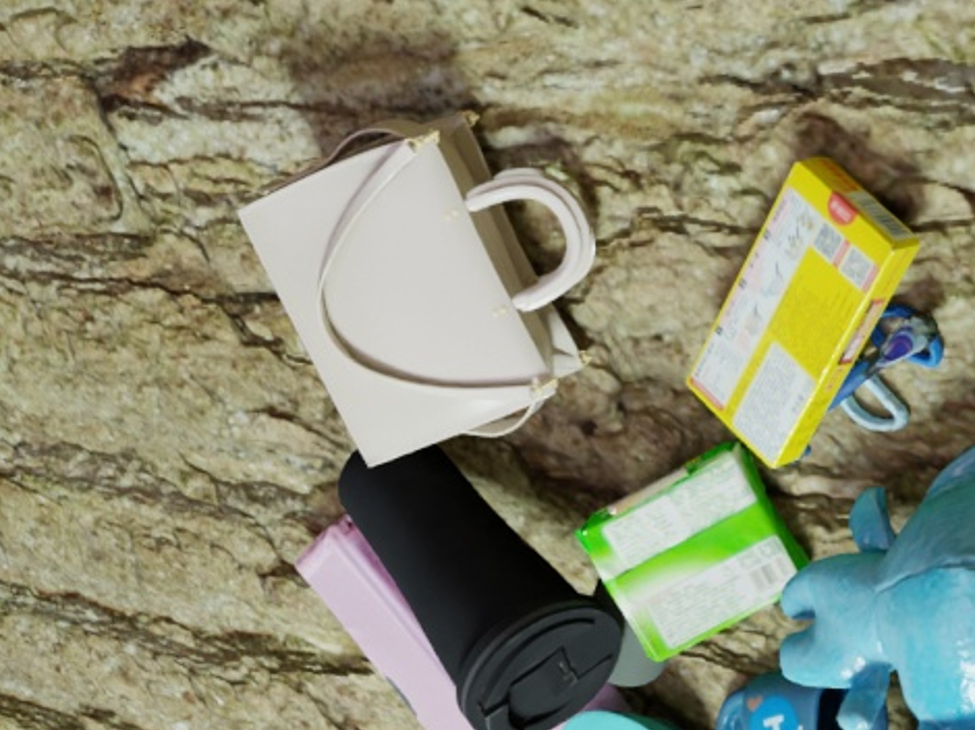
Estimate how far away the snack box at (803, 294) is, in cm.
99.9
